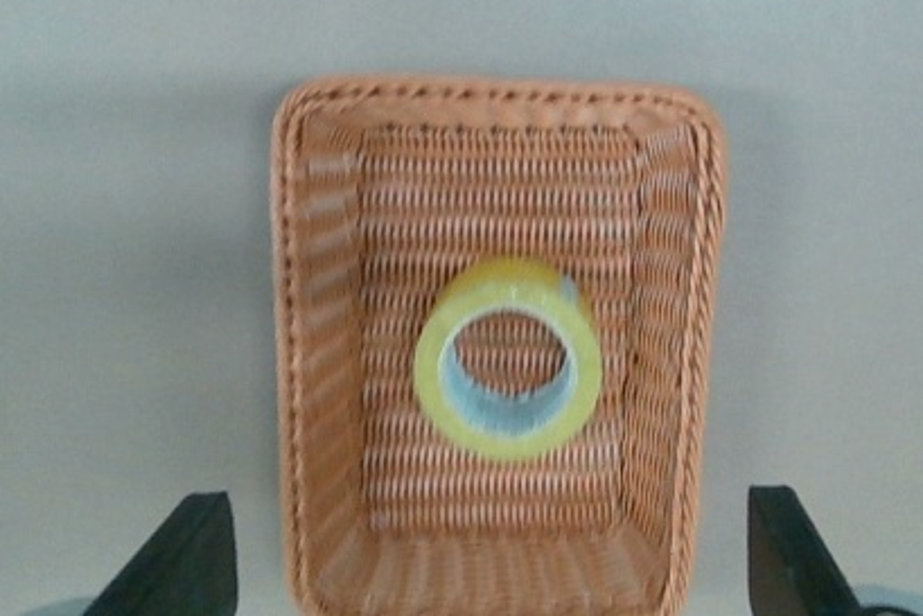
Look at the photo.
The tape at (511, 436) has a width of 10.8 centimetres.
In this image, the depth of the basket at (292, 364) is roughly 48.8 centimetres.
